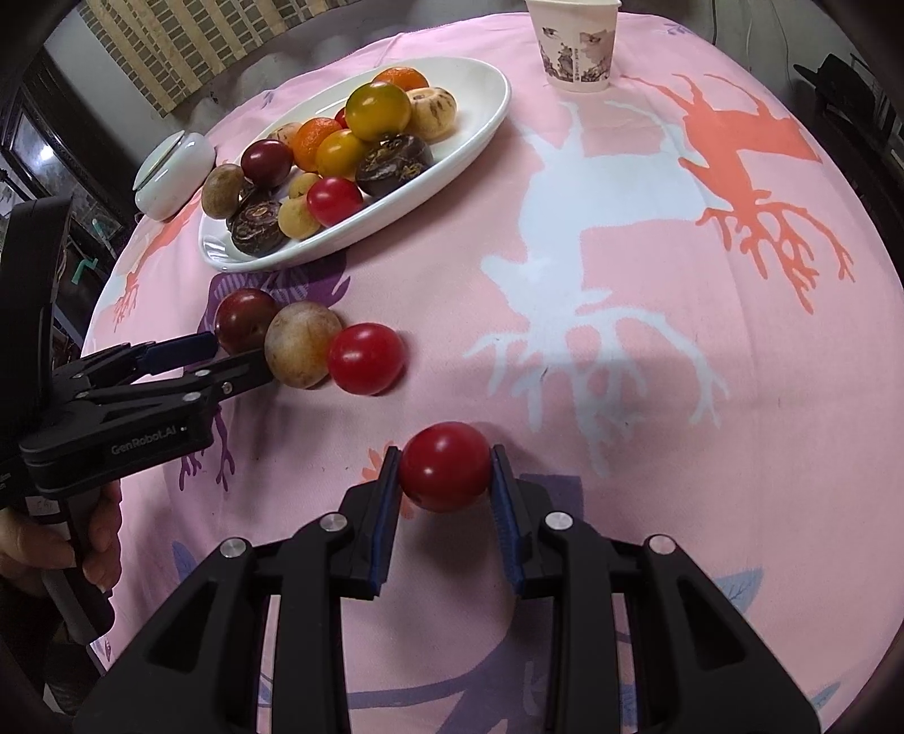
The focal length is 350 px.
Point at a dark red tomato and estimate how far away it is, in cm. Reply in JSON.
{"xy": [243, 318], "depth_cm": 15.2}
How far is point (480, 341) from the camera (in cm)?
14.6
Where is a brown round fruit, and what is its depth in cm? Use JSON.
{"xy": [301, 344], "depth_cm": 14.2}
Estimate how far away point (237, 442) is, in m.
0.166
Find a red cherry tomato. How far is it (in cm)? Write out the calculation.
Location: (366, 358)
Edges: (327, 359), (407, 359)
Apparent size = 407 - 327 = 80 px
Real size ≈ 3.4 cm
Depth = focal length × real size / apparent size = 350 × 3.4 / 80 = 14.9 cm
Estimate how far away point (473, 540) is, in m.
0.120
